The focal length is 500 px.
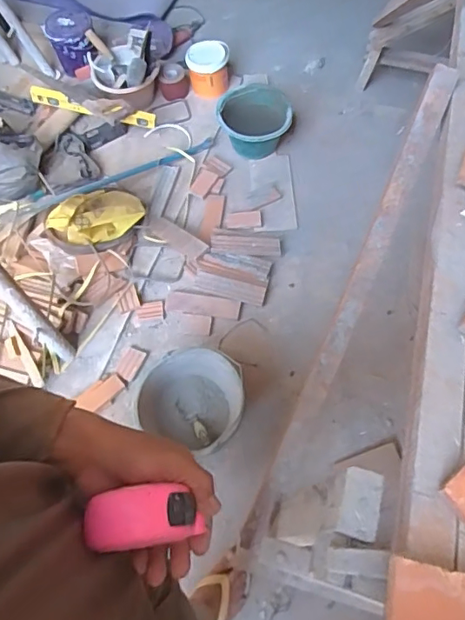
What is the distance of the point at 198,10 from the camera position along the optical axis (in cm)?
212.9

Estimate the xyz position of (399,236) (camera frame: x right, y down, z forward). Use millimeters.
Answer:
(241, -106, 692)

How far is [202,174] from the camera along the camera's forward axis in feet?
5.757

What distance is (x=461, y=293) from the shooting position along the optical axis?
50.1cm

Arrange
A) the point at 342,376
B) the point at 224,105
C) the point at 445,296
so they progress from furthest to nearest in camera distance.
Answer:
the point at 224,105
the point at 342,376
the point at 445,296

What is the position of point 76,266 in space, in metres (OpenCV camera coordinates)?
(-0.476, -0.144, 1.571)

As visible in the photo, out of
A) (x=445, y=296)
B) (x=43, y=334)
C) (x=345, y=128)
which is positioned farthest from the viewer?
(x=345, y=128)

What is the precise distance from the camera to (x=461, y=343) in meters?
0.477

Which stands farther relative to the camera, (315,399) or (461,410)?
(315,399)

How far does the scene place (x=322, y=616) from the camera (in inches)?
49.61

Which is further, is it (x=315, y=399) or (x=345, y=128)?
(x=345, y=128)

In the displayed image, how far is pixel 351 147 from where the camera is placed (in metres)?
1.968

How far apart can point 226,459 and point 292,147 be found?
1.264m

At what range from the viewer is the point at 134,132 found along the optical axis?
1853 millimetres

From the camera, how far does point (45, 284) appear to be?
154.2cm

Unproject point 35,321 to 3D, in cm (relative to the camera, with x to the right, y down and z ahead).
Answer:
(-46.9, 1.6, 125.8)

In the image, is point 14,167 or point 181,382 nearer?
point 181,382

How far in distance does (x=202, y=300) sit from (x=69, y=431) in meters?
1.123

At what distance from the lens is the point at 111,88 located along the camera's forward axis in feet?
5.807

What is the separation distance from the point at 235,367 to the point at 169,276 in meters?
0.447

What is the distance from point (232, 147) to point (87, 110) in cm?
53.4

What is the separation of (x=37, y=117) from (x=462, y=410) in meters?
1.852

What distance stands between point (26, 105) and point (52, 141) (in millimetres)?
204
